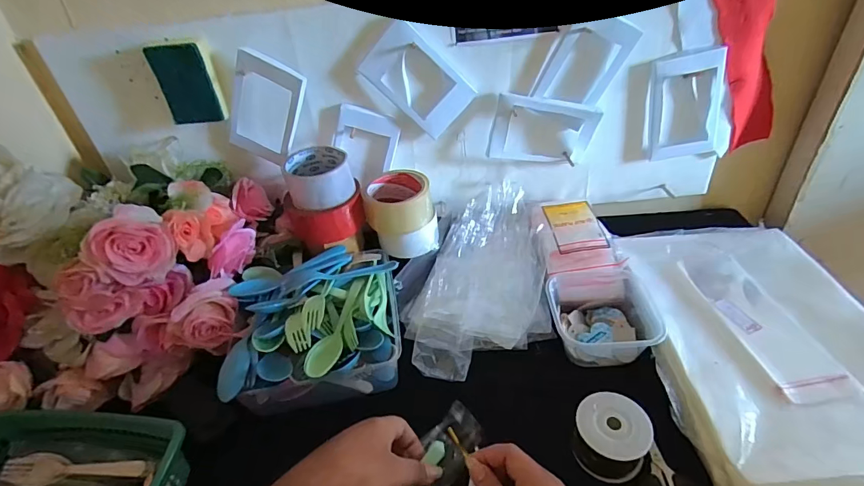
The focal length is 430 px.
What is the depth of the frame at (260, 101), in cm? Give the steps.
Opposite edges: (274, 59), (251, 153)
Physical size ~ 13.4 cm
Apparent size = sqrt((274 - 251)**2 + (153 - 59)**2) = 97 px
Distance from the camera = focal length * physical size / apparent size = 430 * 13.4 / 97 = 59.4 cm
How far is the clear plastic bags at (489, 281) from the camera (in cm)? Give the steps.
Opposite edges: (465, 206), (464, 381)
Physical size ~ 23.9 cm
Apparent size = sqrt((465 - 464)**2 + (381 - 206)**2) = 175 px
Distance from the camera = focal length * physical size / apparent size = 430 * 23.9 / 175 = 58.7 cm
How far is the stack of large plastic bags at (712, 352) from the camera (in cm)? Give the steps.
Opposite edges: (738, 228), (738, 485)
Physical size ~ 28.9 cm
Apparent size = 485 - 228 = 257 px
Distance from the camera = focal length * physical size / apparent size = 430 * 28.9 / 257 = 48.4 cm
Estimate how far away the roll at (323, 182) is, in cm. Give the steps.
Opposite edges: (283, 179), (355, 179)
Physical size ~ 9.8 cm
Apparent size = 355 - 283 = 72 px
Distance from the camera = focal length * physical size / apparent size = 430 * 9.8 / 72 = 58.5 cm
